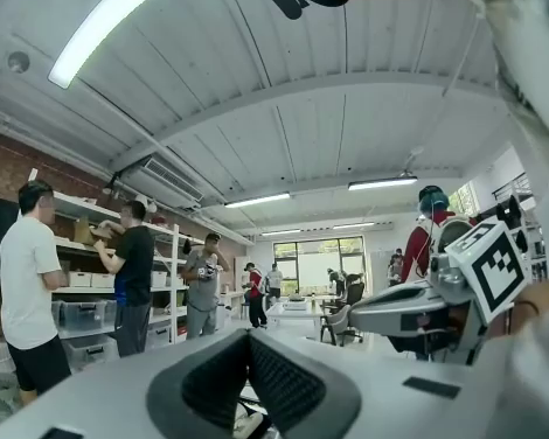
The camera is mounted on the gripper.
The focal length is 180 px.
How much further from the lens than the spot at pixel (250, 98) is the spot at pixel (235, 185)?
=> About 175 centimetres.
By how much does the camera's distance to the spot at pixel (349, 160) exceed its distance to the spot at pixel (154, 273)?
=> About 93 centimetres.
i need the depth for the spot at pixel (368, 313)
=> About 16 centimetres.
